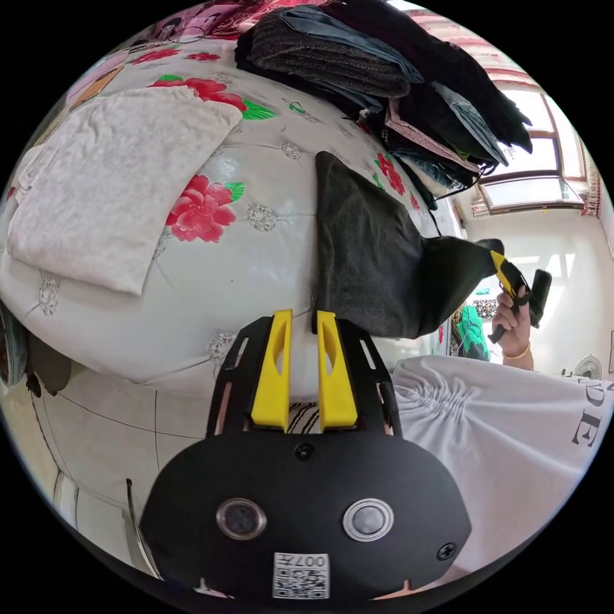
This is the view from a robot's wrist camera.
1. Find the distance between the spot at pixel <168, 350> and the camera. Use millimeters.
about 132 millimeters
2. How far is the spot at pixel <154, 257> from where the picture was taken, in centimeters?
about 12.3 centimeters
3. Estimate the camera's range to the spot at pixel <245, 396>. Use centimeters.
about 6.6 centimeters
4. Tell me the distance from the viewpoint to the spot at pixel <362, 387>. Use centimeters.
about 7.2 centimeters
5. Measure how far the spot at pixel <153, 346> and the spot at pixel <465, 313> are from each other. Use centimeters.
about 117.8 centimeters
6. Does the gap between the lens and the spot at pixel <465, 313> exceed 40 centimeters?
yes
